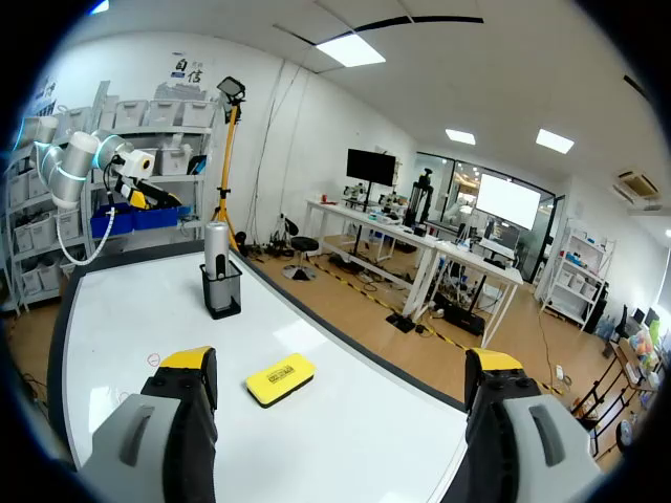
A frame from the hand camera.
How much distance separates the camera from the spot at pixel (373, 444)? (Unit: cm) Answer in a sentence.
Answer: Its depth is about 22.2 cm.
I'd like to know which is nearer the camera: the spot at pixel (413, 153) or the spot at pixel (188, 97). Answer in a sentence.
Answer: The closer one is the spot at pixel (188, 97).
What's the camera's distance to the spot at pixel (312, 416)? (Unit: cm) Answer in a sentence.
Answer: It's 25.8 cm away.
